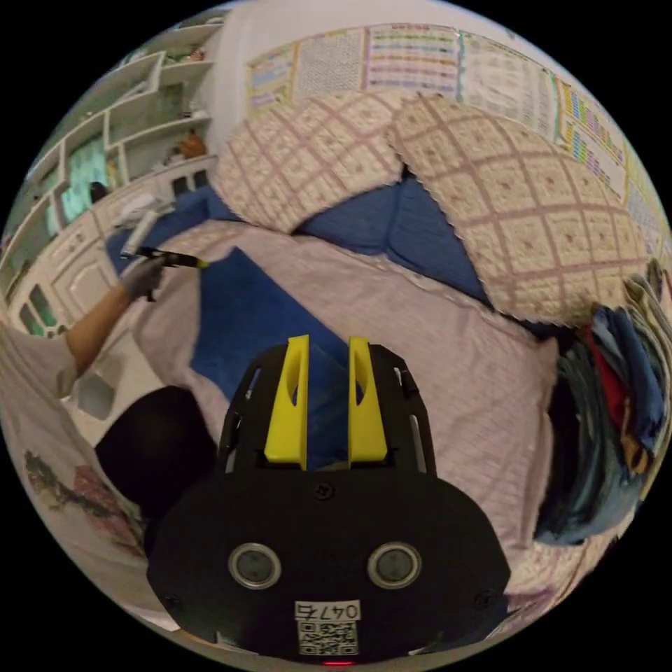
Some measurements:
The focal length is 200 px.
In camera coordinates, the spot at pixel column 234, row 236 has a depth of 75.3 cm.
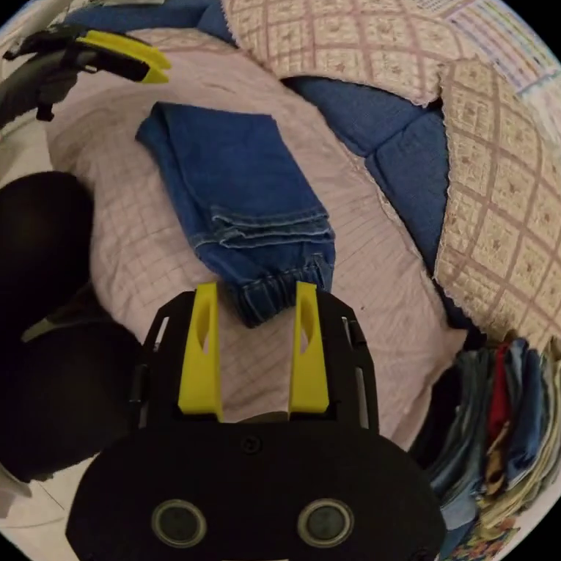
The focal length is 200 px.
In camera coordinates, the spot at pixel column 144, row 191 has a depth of 23.2 cm.
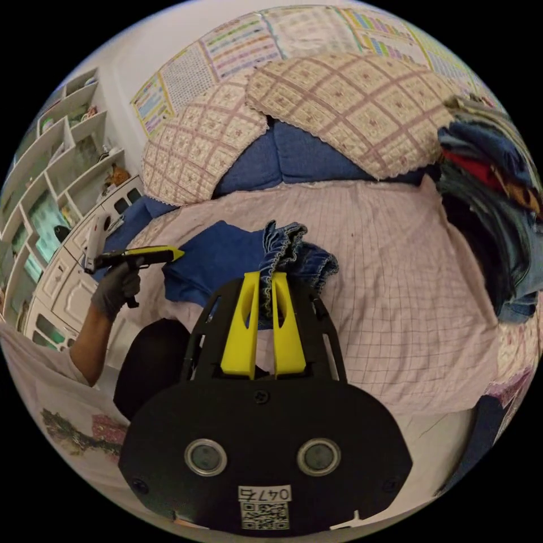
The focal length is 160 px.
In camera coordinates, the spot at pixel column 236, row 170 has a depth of 65.1 cm.
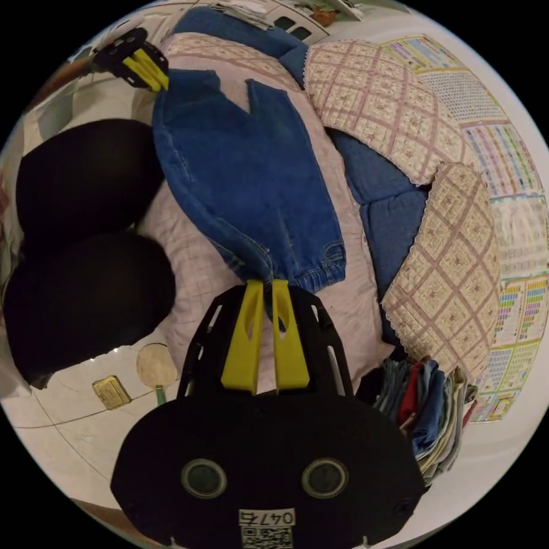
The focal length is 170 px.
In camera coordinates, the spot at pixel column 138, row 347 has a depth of 61.3 cm.
